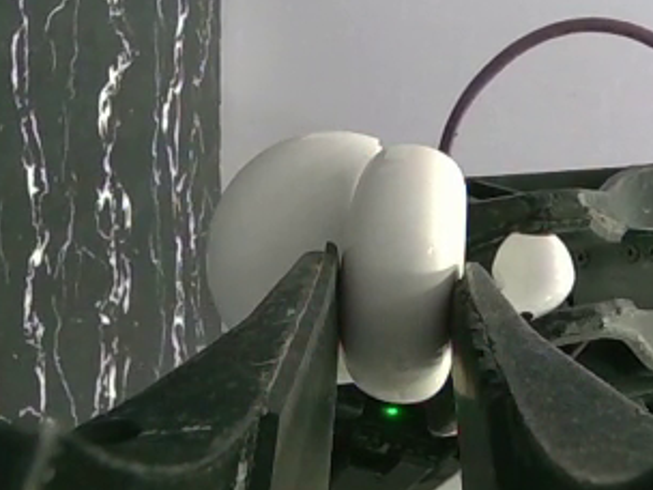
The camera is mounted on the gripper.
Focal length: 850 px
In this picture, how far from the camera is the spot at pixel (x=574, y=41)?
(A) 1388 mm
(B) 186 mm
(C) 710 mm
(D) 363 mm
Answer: (C)
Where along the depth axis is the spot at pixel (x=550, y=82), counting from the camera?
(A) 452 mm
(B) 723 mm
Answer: (B)
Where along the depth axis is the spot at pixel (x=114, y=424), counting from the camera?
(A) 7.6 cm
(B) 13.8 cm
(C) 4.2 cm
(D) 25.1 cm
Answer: (A)
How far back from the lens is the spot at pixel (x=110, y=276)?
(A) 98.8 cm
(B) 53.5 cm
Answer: (B)
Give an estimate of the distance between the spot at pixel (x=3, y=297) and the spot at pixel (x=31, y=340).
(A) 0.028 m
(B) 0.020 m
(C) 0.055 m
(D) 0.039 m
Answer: (D)
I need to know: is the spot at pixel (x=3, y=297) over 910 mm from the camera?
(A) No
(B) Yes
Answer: (A)
